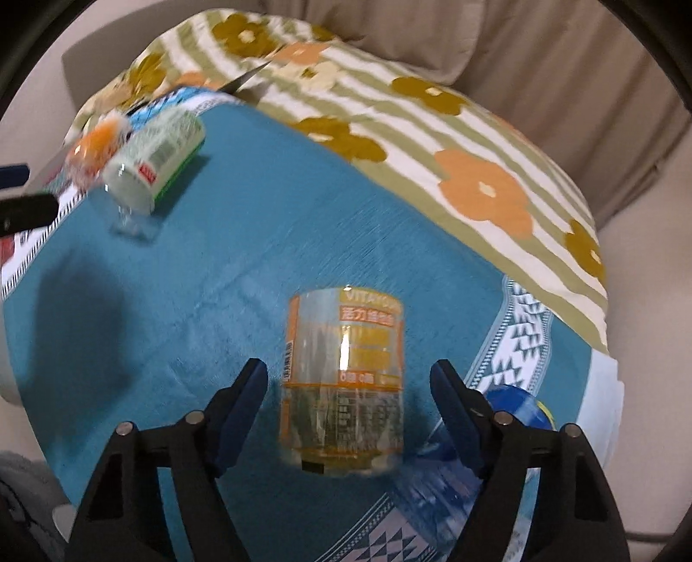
the orange-label cup at pixel (344, 381) observed depth = 4 in.
point (230, 457) observed depth = 3 in.
point (355, 218) observed depth = 8 in.
point (364, 483) observed depth = 5 in.
point (471, 83) observed depth = 31 in.
point (521, 106) observed depth = 29 in.
lens-to-point (456, 218) distance = 19 in.
est. distance the orange-label cup at pixel (344, 381) to point (355, 218) = 6 in.
